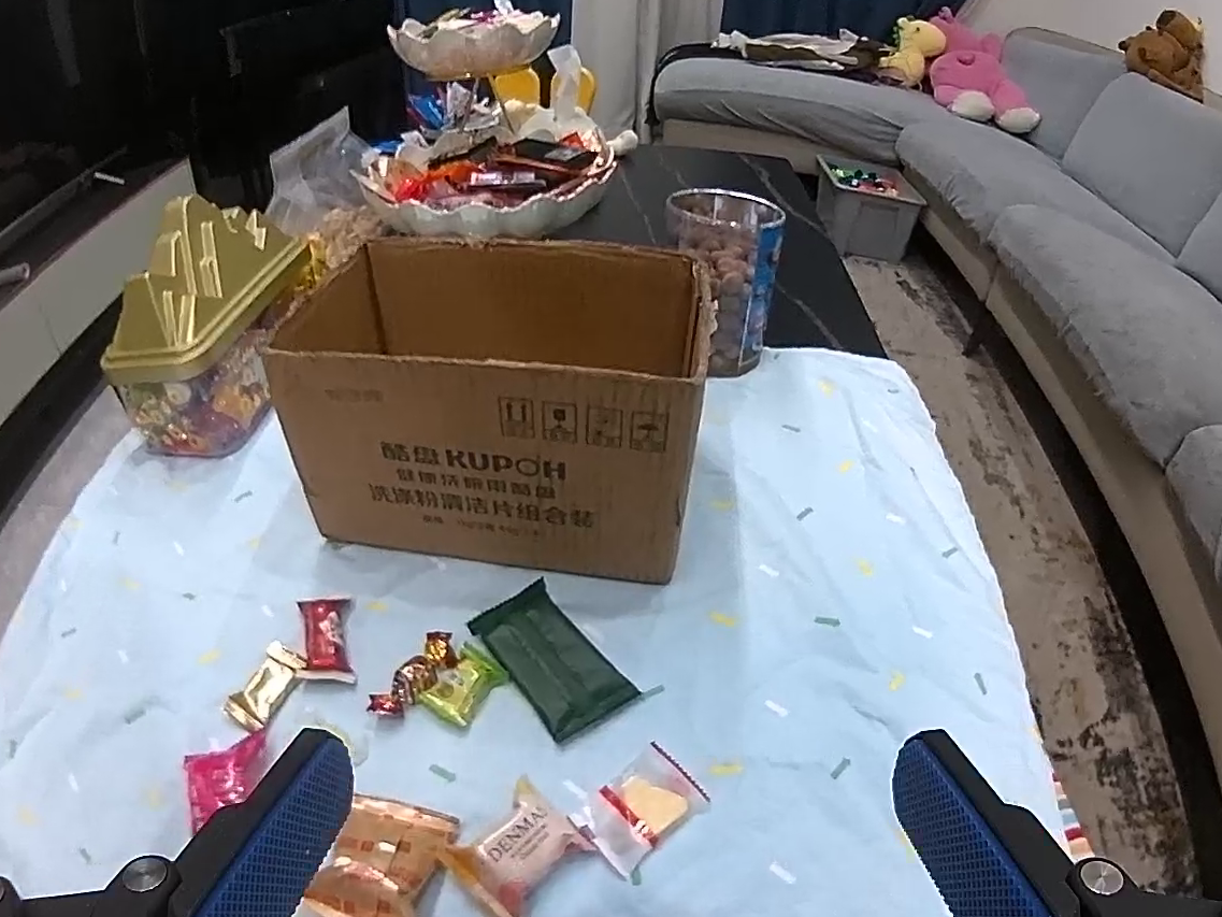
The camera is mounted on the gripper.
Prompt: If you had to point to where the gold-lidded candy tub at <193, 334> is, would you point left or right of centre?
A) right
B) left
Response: B

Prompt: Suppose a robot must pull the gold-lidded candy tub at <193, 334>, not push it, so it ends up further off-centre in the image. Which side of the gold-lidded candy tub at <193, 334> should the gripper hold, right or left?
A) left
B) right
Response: A

